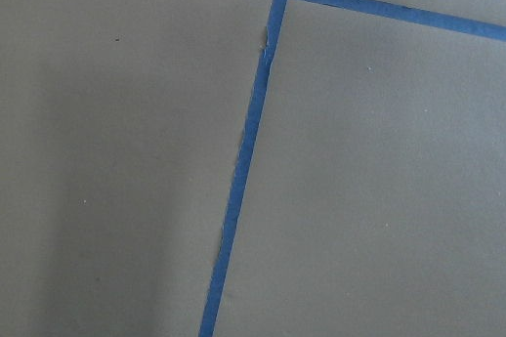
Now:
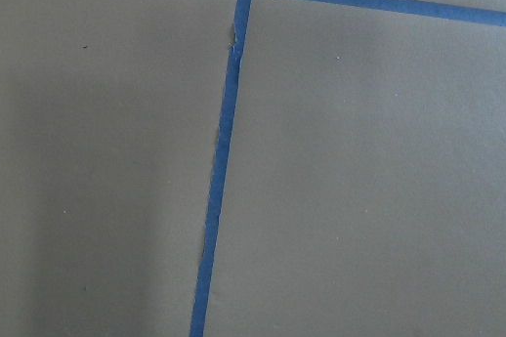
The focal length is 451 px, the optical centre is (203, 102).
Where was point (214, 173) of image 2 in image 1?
[236, 175]
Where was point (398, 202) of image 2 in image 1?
[419, 219]
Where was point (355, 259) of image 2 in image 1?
[371, 272]
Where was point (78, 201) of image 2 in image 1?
[99, 192]
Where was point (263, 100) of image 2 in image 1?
[290, 105]
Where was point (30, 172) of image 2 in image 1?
[54, 159]
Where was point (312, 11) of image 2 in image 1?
[346, 20]
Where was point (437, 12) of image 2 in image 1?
[474, 29]
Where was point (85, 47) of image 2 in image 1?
[117, 40]
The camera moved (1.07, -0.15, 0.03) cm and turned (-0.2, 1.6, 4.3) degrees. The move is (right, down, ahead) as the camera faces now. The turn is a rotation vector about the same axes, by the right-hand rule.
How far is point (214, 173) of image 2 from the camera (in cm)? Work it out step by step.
Match in image 1: (236, 175)
Lens distortion: small
Corrected for the turn = (236, 175) rotated by (0.2, -1.6, -4.3) degrees = (229, 171)
Shift in x = 229 - 214 = 15 px
Pixels from centre = 229 - 203 = 26 px
Depth = (focal length × move right - pixels from centre × move ahead) / shift = (451 × 1.07 - 26 × 0.03) / 15 = (482.57 - 0.78) / 15 = 481.79 / 15 = 32.1 cm
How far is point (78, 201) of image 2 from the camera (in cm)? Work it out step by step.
Match in image 1: (99, 192)
Lens distortion: small
Corrected for the turn = (99, 192) rotated by (0.2, -1.6, -4.3) degrees = (93, 199)
Shift in x = 93 - 78 = 15 px
Pixels from centre = 93 - 203 = -110 px
Depth = (focal length × move right - pixels from centre × move ahead) / shift = (451 × 1.07 - (-110) × 0.03) / 15 = (482.57 - (-3.3)) / 15 = 485.87 / 15 = 32.4 cm
